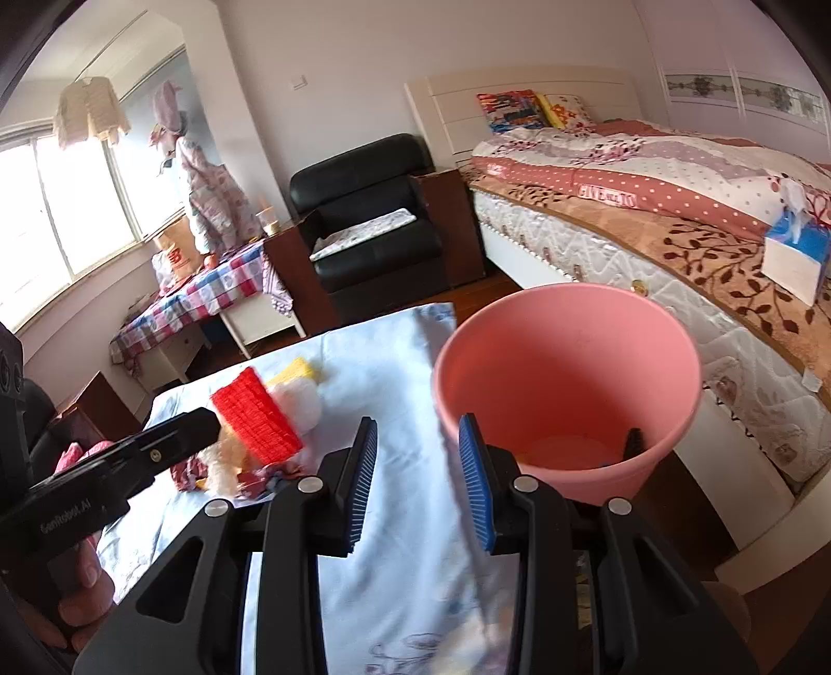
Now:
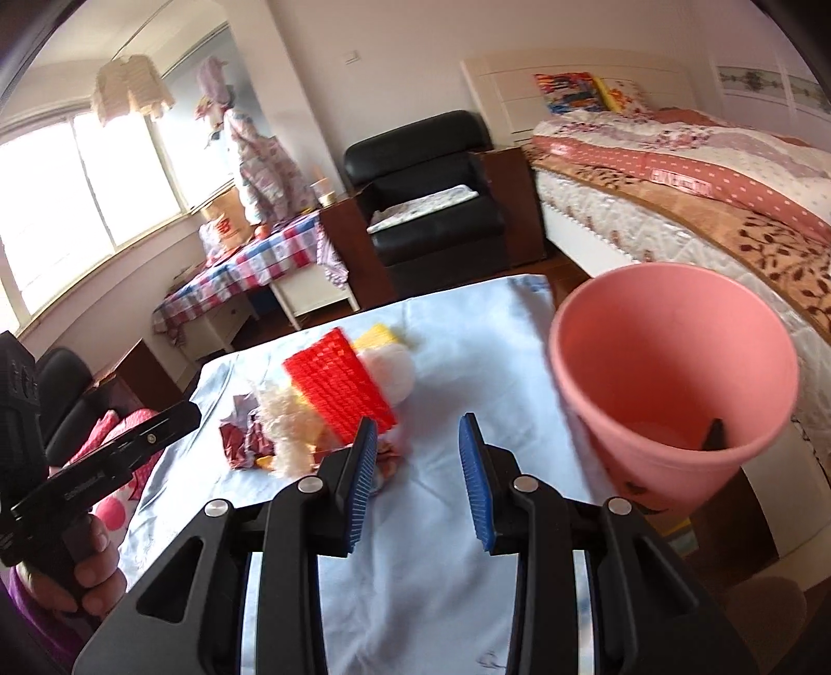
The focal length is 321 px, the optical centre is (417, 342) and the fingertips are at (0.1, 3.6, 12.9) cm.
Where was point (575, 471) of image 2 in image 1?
[447, 488]
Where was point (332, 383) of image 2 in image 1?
[247, 415]
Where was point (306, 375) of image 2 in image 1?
[227, 407]
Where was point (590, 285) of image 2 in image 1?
[488, 310]
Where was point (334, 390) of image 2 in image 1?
[250, 420]
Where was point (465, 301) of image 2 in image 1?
[374, 333]
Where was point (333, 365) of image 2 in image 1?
[247, 399]
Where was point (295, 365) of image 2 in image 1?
[219, 399]
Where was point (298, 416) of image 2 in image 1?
[225, 443]
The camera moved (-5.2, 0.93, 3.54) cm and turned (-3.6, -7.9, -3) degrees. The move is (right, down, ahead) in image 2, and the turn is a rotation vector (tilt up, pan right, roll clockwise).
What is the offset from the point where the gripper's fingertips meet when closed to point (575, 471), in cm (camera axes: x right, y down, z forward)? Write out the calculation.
Same point in image 1: (447, 488)
Lens distortion: too large to triangulate
Estimated depth: about 16.6 cm
Right of the camera: about 9.6 cm
Down from the camera: about 7.8 cm
From the fingertips = (right, down, depth) - fingertips = (9.6, 7.8, 16.6) - (0.1, 3.6, 12.9) = (9.5, 4.2, 3.7) cm
Between the fingers? no
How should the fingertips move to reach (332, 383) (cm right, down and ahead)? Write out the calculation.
Same point in image 1: (247, 415)
Lens distortion: too large to triangulate
Estimated depth: about 23.9 cm
Right of the camera: about -6.5 cm
Down from the camera: about 3.2 cm
From the fingertips = (right, down, depth) - fingertips = (-6.5, 3.2, 23.9) - (0.1, 3.6, 12.9) = (-6.6, -0.4, 11.0) cm
Between the fingers? no
